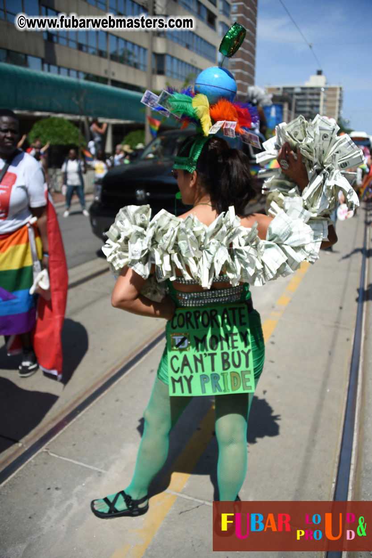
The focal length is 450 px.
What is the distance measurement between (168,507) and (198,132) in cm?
189

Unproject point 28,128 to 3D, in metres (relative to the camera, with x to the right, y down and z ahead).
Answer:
(-8.71, -8.33, 24.97)

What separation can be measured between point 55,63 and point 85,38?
5.55m

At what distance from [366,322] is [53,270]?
11.1 ft

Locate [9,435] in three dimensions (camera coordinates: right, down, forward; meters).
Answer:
(-1.13, 1.00, 2.89)

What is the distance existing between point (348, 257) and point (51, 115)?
2005 centimetres

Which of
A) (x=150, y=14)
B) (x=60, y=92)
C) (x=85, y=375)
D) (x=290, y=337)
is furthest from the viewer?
(x=60, y=92)

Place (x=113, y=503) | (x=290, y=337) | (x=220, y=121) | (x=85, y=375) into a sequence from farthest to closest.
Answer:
(x=290, y=337), (x=85, y=375), (x=113, y=503), (x=220, y=121)

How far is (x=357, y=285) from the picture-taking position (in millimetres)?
6461

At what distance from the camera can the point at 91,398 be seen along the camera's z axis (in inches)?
131

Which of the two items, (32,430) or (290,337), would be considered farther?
(290,337)

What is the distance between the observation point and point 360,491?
2480 millimetres

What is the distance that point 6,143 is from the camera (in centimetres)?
310

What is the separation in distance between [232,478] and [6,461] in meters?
1.44

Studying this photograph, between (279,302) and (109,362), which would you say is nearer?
(109,362)

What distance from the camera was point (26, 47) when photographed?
948cm

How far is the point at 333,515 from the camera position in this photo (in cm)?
236

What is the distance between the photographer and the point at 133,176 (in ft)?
22.8

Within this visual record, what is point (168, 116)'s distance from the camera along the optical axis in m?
1.97

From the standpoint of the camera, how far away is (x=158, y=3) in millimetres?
14891

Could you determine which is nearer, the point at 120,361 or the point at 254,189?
the point at 254,189

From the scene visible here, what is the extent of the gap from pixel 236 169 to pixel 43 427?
2178 millimetres

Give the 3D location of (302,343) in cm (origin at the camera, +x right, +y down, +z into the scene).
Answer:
(114, 63, 442)
